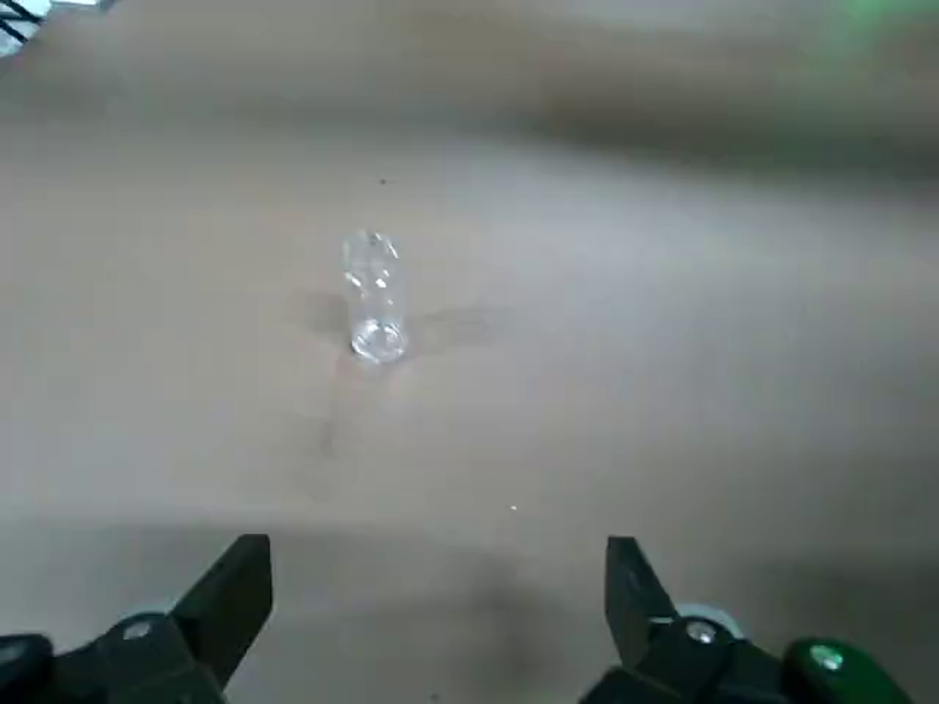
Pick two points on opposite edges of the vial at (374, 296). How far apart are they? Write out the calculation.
Actual size ≈ 3.1 cm
Opposite edges: (346, 299), (400, 294)
Size in the image = √((400 − 346)² + (299 − 294)²) = 54 px
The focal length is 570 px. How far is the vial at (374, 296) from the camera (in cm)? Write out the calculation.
Depth = focal length × actual size ÷ size in the image = 570 × 3.1 ÷ 54 = 32.7 cm
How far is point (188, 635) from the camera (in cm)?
10.5
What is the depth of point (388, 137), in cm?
41.2
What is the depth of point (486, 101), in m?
0.445
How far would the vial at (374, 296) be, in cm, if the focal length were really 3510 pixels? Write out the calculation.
Depth = focal length × actual size ÷ size in the image = 3510 × 3.1 ÷ 54 = 201.5 cm
